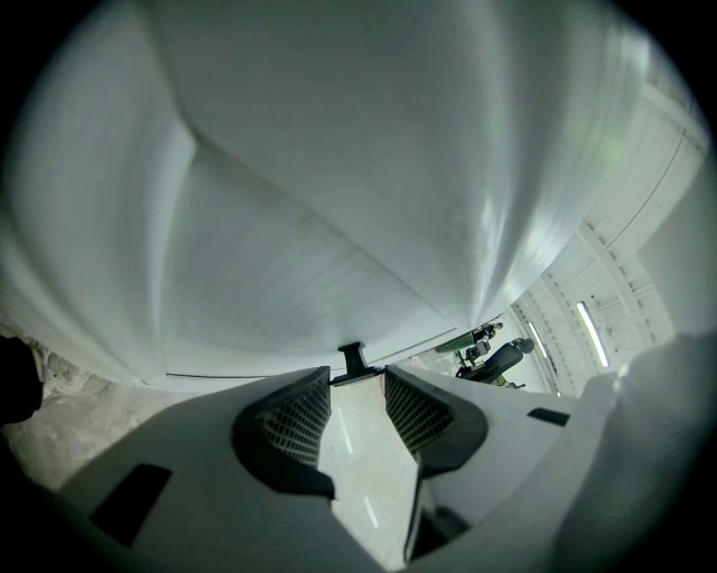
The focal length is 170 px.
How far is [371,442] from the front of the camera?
0.675m

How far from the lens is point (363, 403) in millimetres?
800

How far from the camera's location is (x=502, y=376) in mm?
1261

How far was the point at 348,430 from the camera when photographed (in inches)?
24.95

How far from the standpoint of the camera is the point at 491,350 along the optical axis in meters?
4.406

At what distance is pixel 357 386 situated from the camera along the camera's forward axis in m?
0.840

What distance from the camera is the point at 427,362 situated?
82.40 inches
